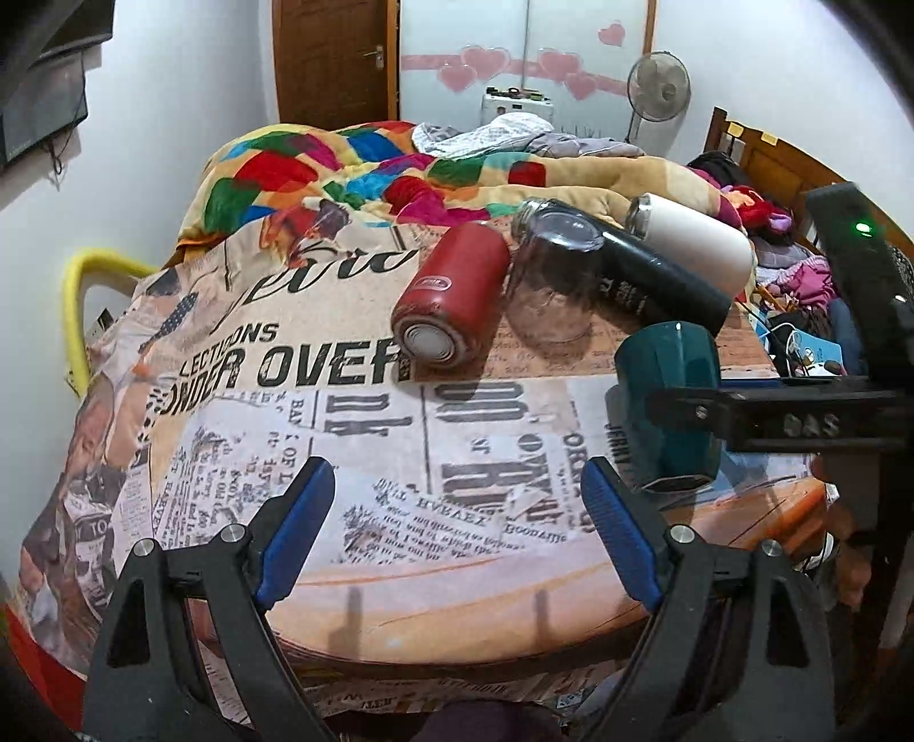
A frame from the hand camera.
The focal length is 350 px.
With fingers that open to 0.1 m, is the red flask too wide for the gripper to close around it? Yes or no? Answer: No.
The dark green cup remains still. In the picture, must the newspaper-print cloth seen at column 458, row 549 travel down or up to get to it? Answer: Up.
In the camera view, which way is the dark green cup from the newspaper-print cloth seen at column 458, row 549: left or right? Answer: Right.
Horizontally in the photo, is the path from the dark green cup to the red flask to the right or to the left? Answer: Left.
Direction in the image for moving the red flask to the newspaper-print cloth seen at column 458, row 549? Answer up or down. Answer: Down.
